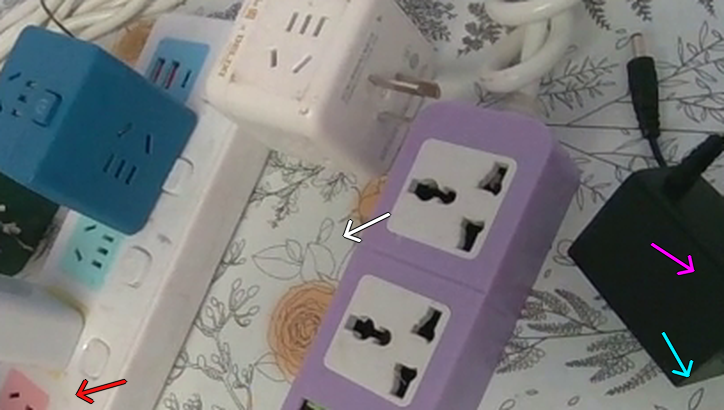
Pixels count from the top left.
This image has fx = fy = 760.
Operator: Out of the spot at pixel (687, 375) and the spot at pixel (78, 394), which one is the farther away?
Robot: spot at pixel (78, 394)
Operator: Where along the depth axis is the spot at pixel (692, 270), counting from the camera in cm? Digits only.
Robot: 20.8
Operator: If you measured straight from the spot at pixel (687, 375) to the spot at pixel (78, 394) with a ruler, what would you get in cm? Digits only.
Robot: 22.1
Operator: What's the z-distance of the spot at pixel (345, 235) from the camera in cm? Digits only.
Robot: 30.2
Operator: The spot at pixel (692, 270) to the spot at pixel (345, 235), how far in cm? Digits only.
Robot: 12.9
